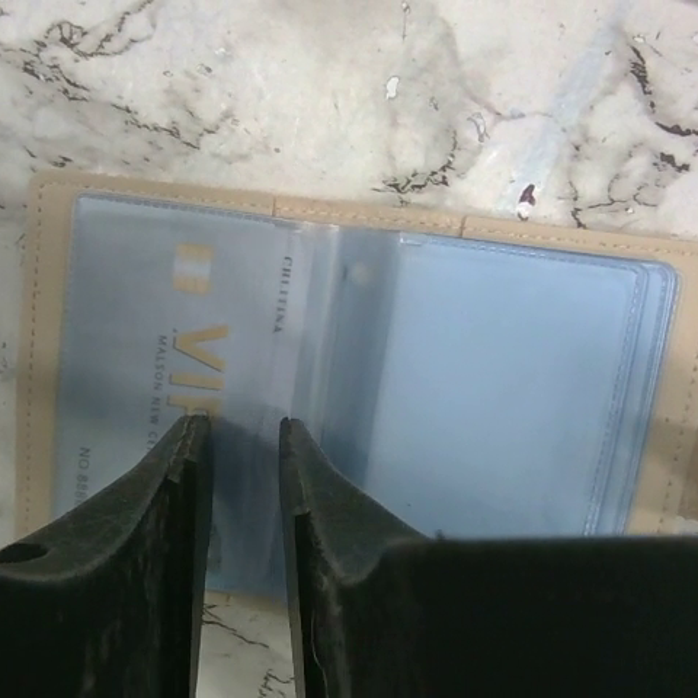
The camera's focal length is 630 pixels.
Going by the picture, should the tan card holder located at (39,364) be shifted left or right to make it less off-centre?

Right.

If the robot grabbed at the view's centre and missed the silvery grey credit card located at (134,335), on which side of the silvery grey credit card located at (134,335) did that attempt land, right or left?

Right.

